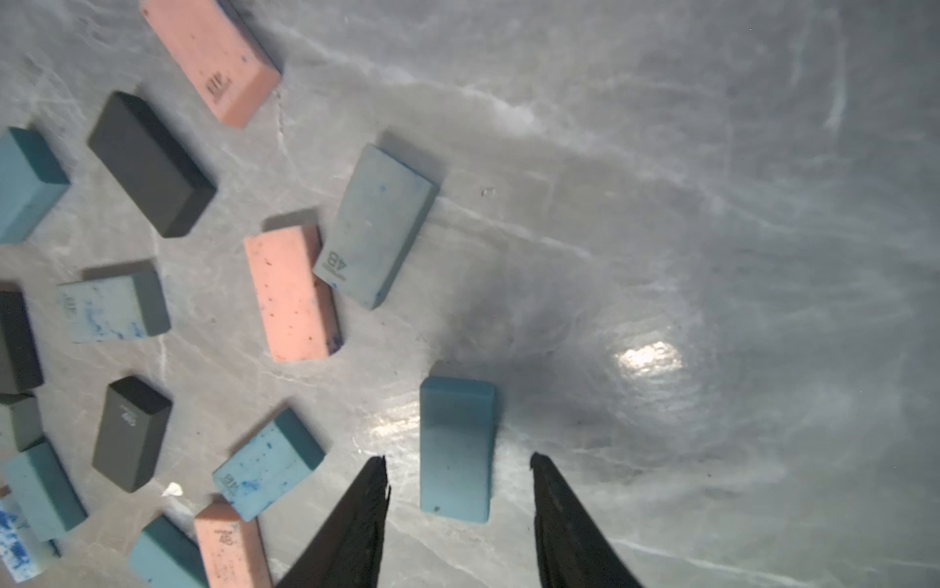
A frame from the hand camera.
<question>Find the distance between the light blue eraser located at column 457, row 451 and the camera. Measure in metres. Number only.</question>
<answer>0.113</answer>
<question>the light blue eraser located at column 457, row 451, width
Measure in metres. Number only.</question>
<answer>0.026</answer>
<question>Roughly how far is the light blue eraser located at column 457, row 451 from the desk located at column 713, row 204 in the actual scene in metres? Number only.</question>
<answer>0.106</answer>
